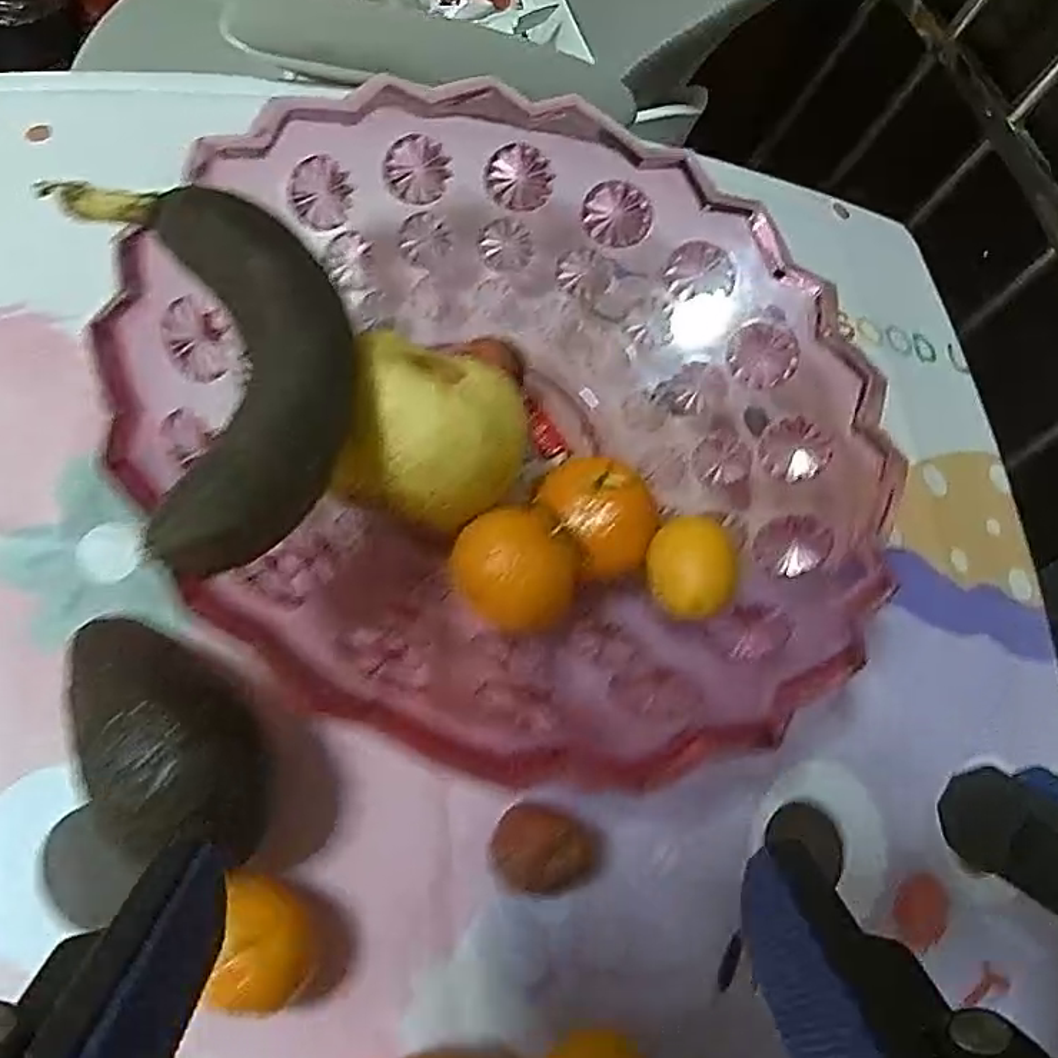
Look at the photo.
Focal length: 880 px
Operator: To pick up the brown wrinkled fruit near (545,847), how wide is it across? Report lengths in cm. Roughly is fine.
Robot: around 3 centimeters
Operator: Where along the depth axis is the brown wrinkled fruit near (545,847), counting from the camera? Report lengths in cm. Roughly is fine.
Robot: around 26 centimeters
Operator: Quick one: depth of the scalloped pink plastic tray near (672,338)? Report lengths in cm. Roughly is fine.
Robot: around 34 centimeters
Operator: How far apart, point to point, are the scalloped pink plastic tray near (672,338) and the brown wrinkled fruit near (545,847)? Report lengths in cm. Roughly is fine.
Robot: around 21 centimeters
